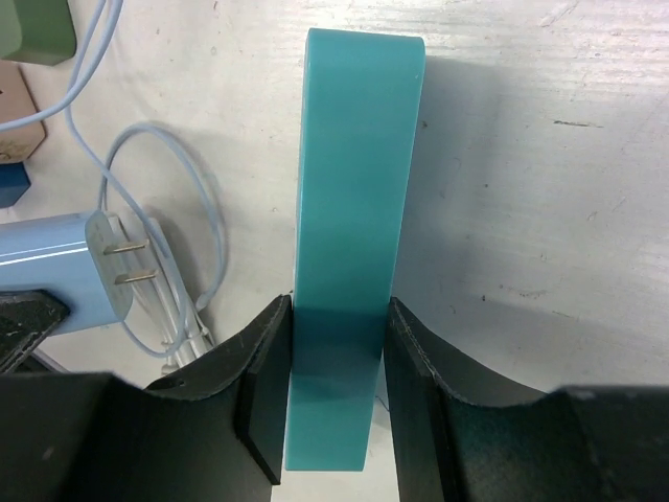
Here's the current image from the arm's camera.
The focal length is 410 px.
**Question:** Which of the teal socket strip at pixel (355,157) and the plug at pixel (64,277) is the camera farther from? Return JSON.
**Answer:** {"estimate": "plug"}

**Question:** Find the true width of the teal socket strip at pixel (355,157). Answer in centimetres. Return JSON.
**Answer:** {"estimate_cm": 3.0}

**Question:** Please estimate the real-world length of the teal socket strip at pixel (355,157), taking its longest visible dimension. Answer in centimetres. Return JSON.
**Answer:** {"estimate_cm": 14.8}

